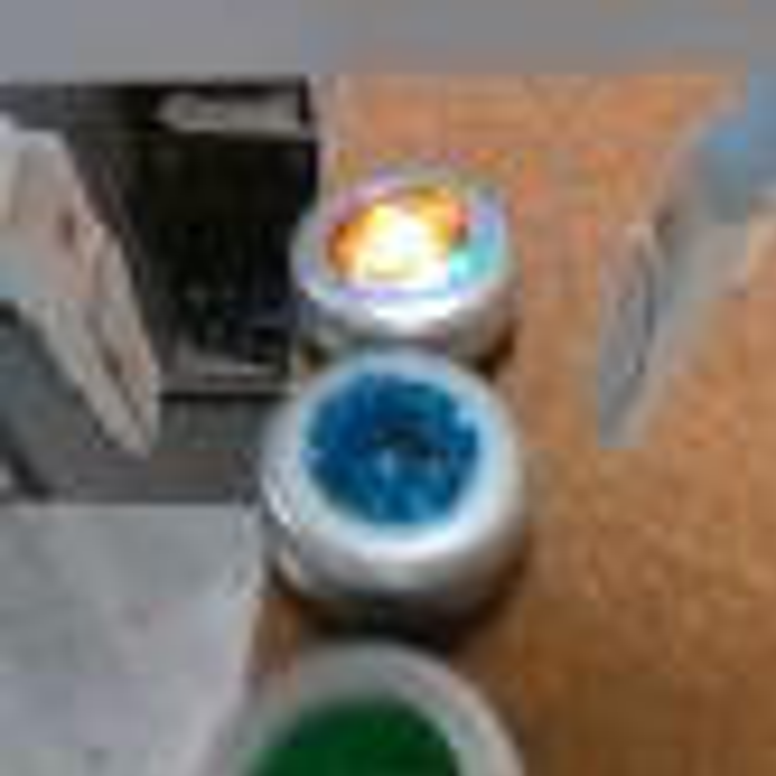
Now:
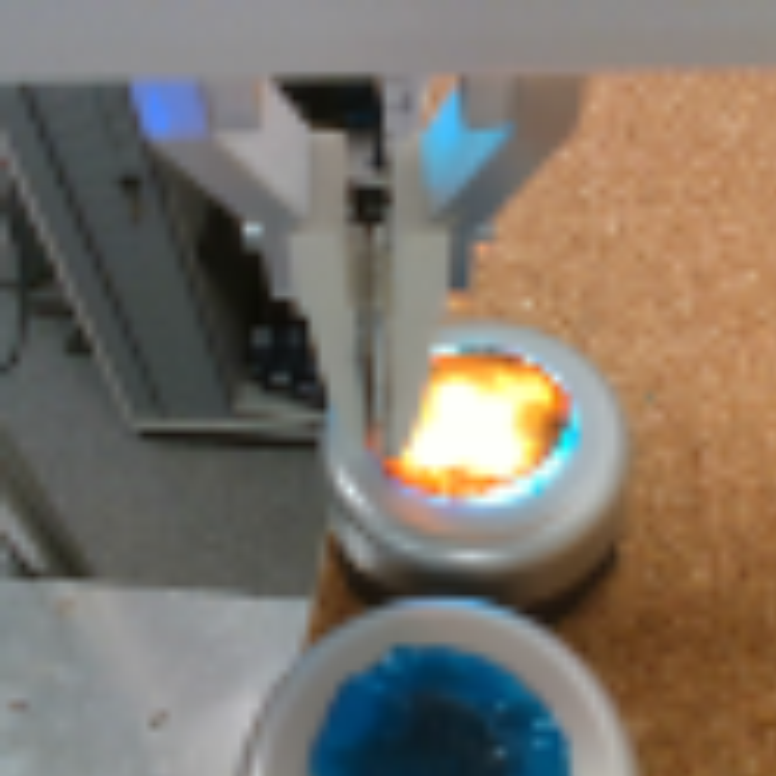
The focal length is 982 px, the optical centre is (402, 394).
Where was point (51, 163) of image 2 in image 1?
out of view
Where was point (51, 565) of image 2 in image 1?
[21, 492]
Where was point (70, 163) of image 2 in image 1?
out of view
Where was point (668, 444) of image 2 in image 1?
[551, 266]
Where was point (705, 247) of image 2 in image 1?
[580, 125]
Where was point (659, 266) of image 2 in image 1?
[542, 141]
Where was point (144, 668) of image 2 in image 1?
[115, 574]
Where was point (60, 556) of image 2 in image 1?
[27, 480]
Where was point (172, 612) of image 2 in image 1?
[137, 524]
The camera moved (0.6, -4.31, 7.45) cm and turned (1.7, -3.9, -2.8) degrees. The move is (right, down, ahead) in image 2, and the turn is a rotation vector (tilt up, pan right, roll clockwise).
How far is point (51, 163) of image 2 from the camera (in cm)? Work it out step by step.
Same point in image 1: out of view, so can't triangulate
Depth by eye ≈ 151.6 cm
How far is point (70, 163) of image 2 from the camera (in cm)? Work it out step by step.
Same point in image 1: out of view, so can't triangulate
Depth by eye ≈ 151.5 cm
